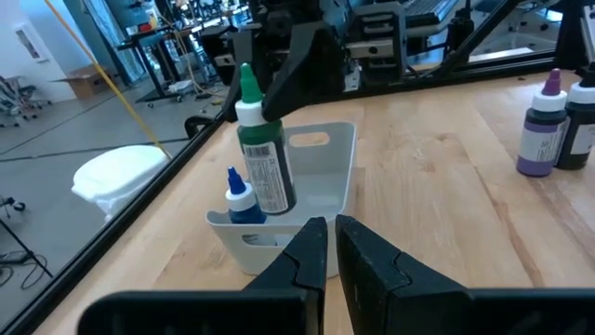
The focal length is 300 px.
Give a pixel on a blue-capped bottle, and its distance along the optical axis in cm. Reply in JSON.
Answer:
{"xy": [243, 197], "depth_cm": 27.9}

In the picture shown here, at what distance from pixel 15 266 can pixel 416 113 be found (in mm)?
2420

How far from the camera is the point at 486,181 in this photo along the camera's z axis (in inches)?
14.69

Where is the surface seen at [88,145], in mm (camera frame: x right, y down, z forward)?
(-2383, -292, 3368)

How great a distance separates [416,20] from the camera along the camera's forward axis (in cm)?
89.1

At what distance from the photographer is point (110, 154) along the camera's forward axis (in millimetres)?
1447

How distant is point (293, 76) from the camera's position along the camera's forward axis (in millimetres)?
214

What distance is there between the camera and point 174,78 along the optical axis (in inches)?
165.43

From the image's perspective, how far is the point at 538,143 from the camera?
1.114 ft

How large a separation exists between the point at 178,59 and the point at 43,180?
7.388 feet

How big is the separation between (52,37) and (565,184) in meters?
6.111

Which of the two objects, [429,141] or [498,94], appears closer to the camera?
[429,141]

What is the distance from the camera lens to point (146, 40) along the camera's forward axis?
12.755 feet

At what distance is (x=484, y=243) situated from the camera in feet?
0.982

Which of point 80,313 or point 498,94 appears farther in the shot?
point 498,94

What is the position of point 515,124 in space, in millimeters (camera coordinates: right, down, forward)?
(338, -74, 468)

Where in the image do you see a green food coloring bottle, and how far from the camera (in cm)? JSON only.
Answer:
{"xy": [265, 158], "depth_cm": 22.3}

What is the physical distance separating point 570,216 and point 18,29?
20.483 feet

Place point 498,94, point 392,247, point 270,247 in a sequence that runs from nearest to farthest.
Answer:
1. point 392,247
2. point 270,247
3. point 498,94
